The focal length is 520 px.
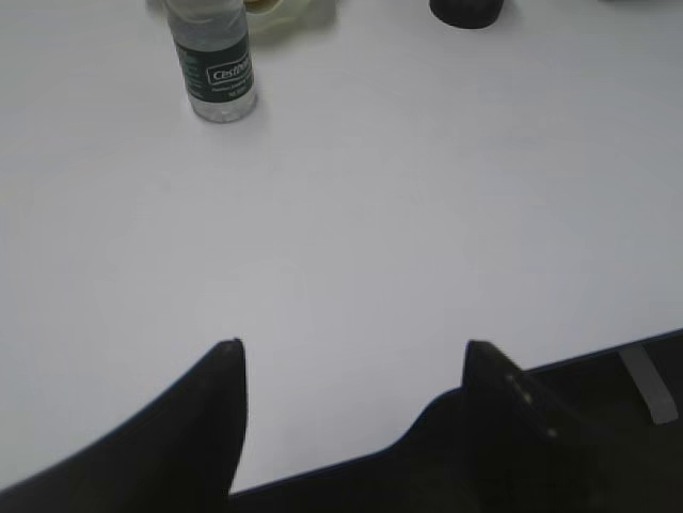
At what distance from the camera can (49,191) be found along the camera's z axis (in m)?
0.394

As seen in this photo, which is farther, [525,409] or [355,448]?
[355,448]

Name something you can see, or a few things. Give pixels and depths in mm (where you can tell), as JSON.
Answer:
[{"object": "water bottle", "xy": [216, 66]}, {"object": "table", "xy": [427, 192], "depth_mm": 417}]

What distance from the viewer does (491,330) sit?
352mm

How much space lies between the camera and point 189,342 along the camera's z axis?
13.16 inches

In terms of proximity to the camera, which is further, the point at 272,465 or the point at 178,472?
the point at 272,465

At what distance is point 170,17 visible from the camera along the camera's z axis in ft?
1.219

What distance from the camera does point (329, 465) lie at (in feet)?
0.978

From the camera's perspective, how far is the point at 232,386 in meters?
0.105

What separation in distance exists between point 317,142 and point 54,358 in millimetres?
247

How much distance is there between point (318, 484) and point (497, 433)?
0.739 ft

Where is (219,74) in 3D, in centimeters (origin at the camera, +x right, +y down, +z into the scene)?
(-9.3, -12.4, 40.1)

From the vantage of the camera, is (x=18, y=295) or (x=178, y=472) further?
(x=18, y=295)

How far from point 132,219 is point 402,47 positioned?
306mm

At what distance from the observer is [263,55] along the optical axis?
1.641 feet

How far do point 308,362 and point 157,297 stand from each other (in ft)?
0.364

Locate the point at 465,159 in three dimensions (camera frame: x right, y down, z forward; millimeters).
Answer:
(104, -65, 439)

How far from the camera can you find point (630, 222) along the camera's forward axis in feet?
1.351
